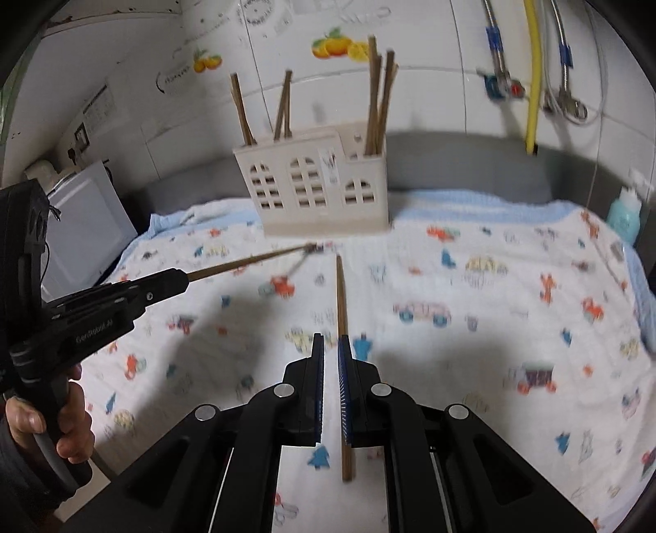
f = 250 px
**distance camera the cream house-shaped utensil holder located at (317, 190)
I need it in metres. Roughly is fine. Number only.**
0.30

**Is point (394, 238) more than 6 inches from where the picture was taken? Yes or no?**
Yes.

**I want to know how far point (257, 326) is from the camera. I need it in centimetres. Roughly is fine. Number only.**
25

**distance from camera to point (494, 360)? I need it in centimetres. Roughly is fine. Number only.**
17

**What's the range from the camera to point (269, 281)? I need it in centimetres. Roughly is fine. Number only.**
30

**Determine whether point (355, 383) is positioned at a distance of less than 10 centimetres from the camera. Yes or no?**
Yes.

